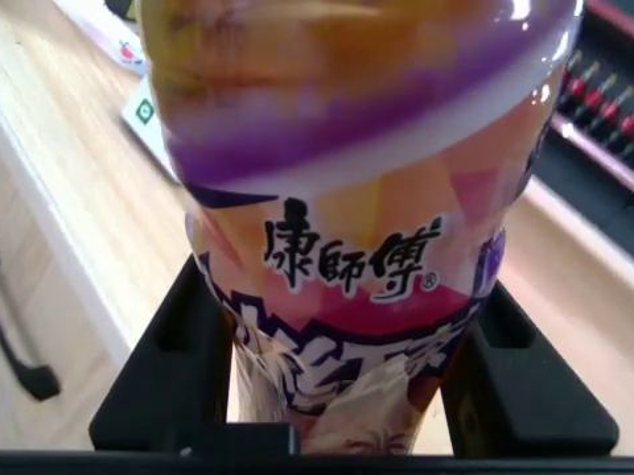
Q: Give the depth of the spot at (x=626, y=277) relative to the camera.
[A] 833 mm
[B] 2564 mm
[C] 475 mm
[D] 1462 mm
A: [C]
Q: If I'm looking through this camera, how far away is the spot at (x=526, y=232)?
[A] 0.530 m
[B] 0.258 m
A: [A]
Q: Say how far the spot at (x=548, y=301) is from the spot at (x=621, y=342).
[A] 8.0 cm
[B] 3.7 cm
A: [A]
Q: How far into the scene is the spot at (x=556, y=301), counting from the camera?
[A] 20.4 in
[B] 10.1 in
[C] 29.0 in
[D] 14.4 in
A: [A]
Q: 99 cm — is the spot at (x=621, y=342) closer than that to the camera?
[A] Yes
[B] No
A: [A]
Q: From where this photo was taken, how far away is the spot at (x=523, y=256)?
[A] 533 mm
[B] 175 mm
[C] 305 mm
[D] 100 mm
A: [A]
